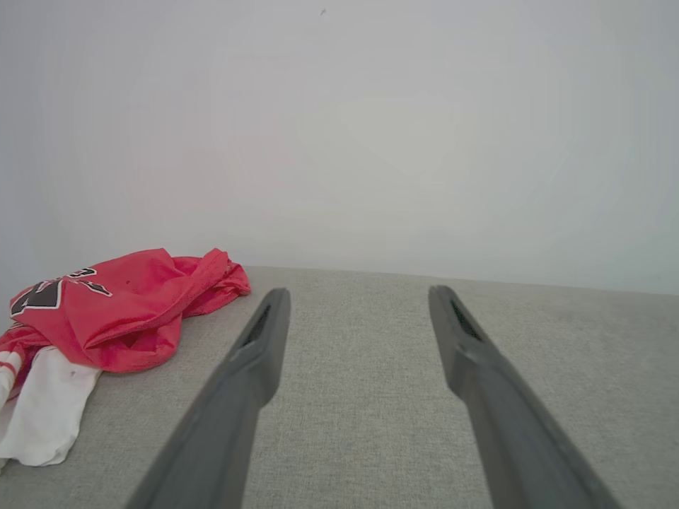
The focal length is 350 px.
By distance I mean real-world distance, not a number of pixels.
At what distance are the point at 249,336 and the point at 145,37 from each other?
0.597 m

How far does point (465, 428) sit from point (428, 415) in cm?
2.7

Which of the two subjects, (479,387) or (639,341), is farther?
(639,341)

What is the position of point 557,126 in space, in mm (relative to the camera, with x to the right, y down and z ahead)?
(351, -207, 530)

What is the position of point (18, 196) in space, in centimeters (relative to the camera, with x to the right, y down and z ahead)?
(-57.3, -10.3, 63.7)

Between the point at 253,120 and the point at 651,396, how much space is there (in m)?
0.586

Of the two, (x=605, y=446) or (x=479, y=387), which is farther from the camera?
(x=605, y=446)

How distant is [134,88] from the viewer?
54.1cm

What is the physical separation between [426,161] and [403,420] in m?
0.418

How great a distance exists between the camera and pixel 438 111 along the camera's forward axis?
0.528 m

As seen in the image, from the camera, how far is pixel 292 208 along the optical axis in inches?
23.88

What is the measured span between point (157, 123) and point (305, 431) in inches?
20.59

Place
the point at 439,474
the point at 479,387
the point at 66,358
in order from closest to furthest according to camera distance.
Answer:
1. the point at 479,387
2. the point at 439,474
3. the point at 66,358

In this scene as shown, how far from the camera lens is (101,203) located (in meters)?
0.630

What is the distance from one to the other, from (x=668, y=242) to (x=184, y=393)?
2.696ft

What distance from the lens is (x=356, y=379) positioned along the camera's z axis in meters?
0.300

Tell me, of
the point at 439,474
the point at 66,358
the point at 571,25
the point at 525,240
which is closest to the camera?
the point at 439,474

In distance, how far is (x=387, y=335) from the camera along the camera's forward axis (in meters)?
0.353

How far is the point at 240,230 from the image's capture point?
63.2 cm

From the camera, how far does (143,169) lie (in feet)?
1.956

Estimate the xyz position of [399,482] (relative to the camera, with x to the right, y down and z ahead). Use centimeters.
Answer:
(3.9, 14.7, 22.5)

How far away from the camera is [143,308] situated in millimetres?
336
